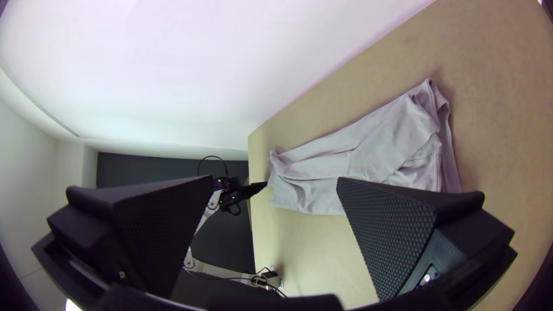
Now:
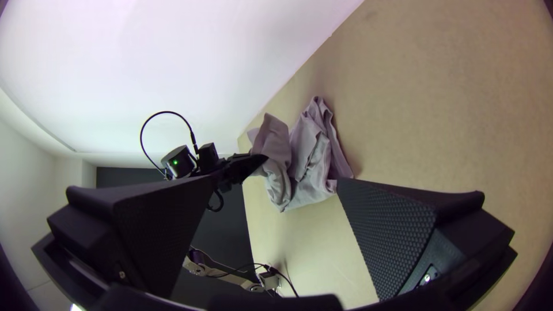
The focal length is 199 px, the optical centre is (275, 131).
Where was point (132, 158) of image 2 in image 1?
[136, 146]
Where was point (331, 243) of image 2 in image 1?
[342, 252]
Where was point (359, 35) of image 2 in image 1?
[395, 56]
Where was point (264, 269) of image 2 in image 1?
[266, 269]
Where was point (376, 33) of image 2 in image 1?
[413, 57]
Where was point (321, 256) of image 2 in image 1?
[330, 263]
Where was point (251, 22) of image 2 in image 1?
[286, 26]
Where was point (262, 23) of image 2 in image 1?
[297, 28]
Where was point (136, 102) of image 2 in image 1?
[149, 94]
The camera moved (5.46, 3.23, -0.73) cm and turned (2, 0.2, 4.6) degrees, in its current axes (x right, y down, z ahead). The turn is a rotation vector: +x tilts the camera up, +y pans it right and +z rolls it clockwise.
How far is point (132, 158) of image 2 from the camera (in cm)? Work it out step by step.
Same point in image 1: (136, 146)
Lens distortion: too large to triangulate
Depth by eye: about 121.1 cm
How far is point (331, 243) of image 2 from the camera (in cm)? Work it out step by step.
Same point in image 1: (342, 252)
Lens distortion: too large to triangulate
Depth by eye: about 38.5 cm
